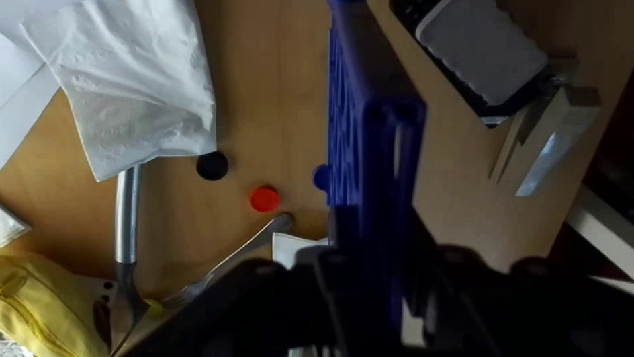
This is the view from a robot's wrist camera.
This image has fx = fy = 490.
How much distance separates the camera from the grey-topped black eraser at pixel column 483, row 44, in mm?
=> The depth is 394 millimeters.
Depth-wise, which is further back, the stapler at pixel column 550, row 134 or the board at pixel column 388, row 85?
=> The stapler sits farther back.
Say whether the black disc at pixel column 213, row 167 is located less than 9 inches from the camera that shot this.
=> no
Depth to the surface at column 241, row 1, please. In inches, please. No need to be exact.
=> I'd say 15 inches.
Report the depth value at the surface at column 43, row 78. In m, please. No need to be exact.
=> About 0.41 meters from the camera.
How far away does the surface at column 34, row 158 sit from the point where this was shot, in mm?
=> Roughly 456 millimeters.
